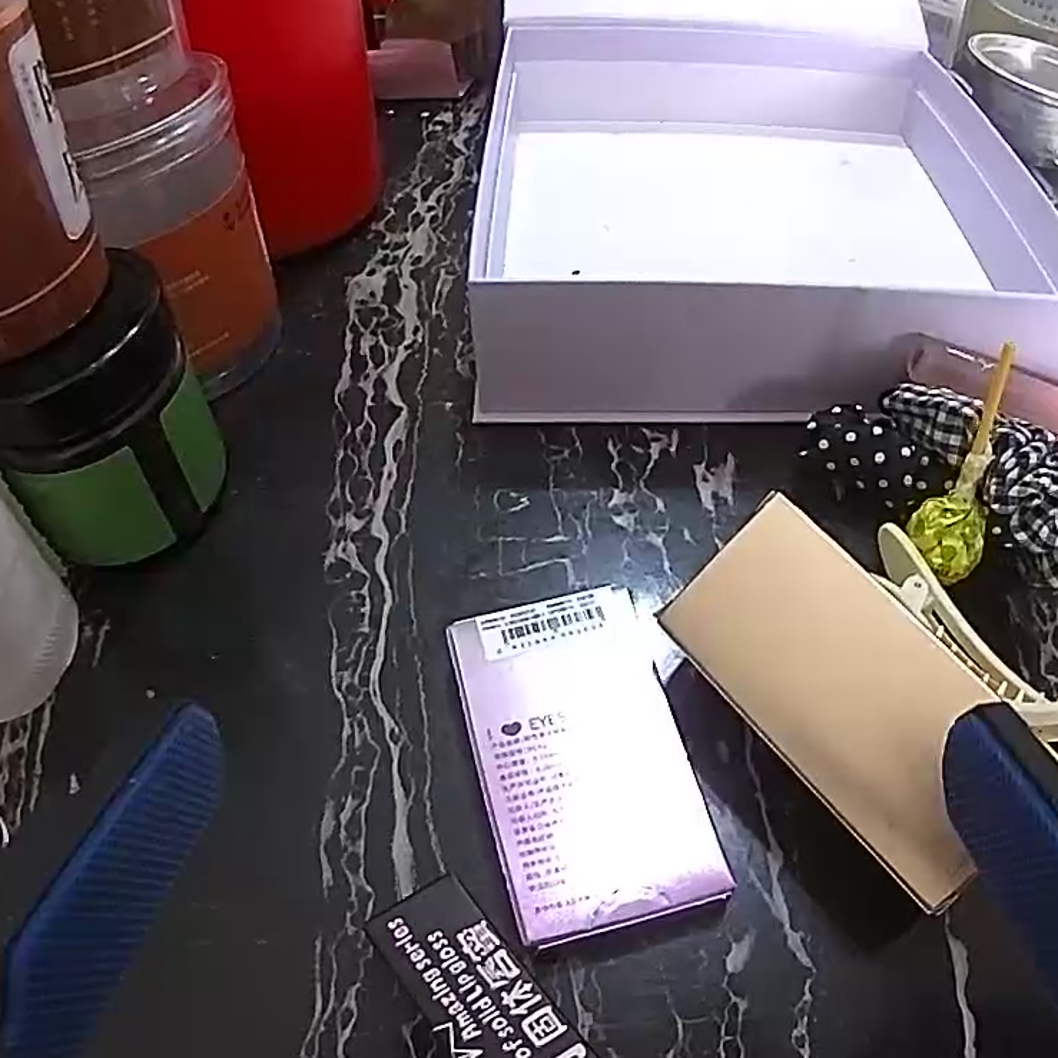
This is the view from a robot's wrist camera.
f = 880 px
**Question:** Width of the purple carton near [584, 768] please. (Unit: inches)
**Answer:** 1.9in

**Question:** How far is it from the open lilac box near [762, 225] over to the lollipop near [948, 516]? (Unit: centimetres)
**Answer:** 18.1cm

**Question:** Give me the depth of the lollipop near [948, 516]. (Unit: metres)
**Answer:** 0.235m

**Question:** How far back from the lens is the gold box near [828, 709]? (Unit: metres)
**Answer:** 0.183m

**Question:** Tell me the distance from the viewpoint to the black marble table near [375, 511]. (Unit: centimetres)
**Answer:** 27.0cm

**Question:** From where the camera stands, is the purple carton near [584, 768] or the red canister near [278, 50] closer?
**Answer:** the purple carton

